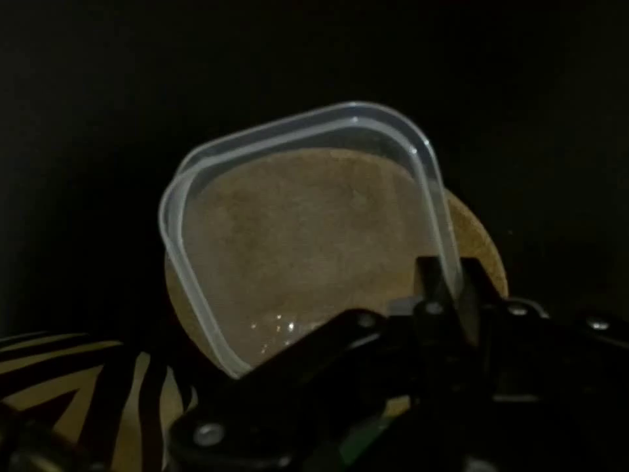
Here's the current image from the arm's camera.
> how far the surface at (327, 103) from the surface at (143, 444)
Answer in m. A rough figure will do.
0.18
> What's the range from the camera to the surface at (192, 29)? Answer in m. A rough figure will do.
0.20
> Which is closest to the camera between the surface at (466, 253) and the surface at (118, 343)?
surface at (466, 253)
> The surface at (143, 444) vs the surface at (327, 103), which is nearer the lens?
surface at (327, 103)
